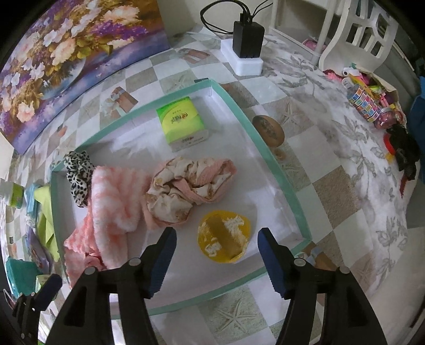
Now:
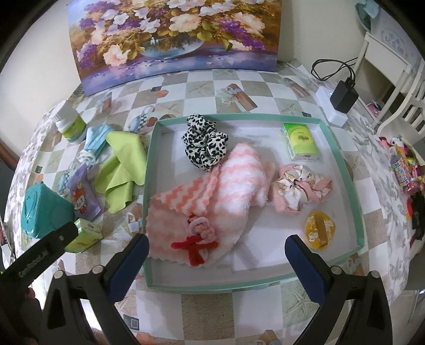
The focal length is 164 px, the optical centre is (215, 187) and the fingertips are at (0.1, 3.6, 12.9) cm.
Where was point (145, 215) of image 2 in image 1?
[63, 261]
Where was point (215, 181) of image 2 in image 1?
[90, 217]
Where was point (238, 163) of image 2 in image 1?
[93, 195]
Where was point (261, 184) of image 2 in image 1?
[111, 213]
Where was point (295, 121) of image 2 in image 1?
[174, 99]
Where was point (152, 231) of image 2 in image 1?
[73, 273]
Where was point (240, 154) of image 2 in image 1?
[93, 184]
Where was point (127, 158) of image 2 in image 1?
[48, 212]
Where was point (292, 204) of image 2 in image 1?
[165, 218]
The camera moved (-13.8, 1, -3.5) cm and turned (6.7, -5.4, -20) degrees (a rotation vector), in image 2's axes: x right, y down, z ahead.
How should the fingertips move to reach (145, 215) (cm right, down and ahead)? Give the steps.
Same point in image 1: (63, 261)
Lens distortion: too large to triangulate
Depth by eye: about 17.8 cm
Right of the camera: about -8.2 cm
Down from the camera: about 3.3 cm
Offset = (right, down, depth) - fingertips = (-8.2, 3.3, 17.8) - (0.1, 3.6, 12.9) = (-8.3, -0.3, 4.9) cm
Between the fingers? no
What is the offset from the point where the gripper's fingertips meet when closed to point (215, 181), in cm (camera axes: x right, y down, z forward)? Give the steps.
Same point in image 1: (90, 217)
Lens distortion: too large to triangulate
Depth by eye: about 19.4 cm
Right of the camera = (x - centre x) * depth / focal length = (215 - 215) * 19.4 / 164 = 0.0 cm
Down from the camera = (y - centre y) * depth / focal length = (181 - 187) * 19.4 / 164 = -0.7 cm
Offset = (right, down, depth) - fingertips = (0.0, -0.7, 19.4) - (0.1, 3.6, 12.9) = (-0.1, -4.3, 6.5) cm
Between the fingers? no
